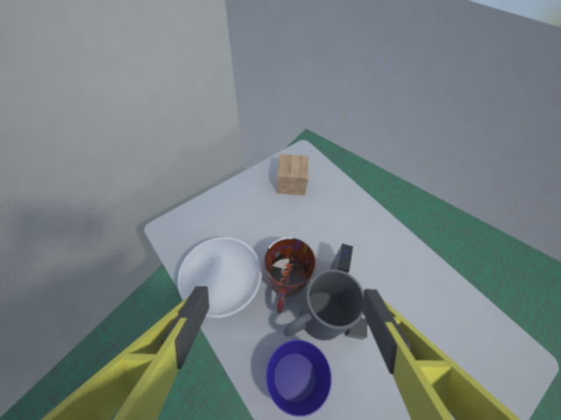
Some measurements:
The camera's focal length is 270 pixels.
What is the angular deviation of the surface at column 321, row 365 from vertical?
About 9 deg.
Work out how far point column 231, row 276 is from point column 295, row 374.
About 18 cm.
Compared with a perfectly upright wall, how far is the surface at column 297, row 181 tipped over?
About 2 deg.
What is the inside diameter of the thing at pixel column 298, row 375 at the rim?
About 8 cm.
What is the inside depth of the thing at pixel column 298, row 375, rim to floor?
About 6 cm.
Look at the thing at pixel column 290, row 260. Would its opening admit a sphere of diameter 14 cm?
Nope.
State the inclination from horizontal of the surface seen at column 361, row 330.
About 1 deg.
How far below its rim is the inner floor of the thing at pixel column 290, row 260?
About 7 cm.
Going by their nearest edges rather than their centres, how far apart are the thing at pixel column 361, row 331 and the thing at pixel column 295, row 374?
About 6 cm.
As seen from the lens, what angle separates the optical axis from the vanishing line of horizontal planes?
About 58 deg.
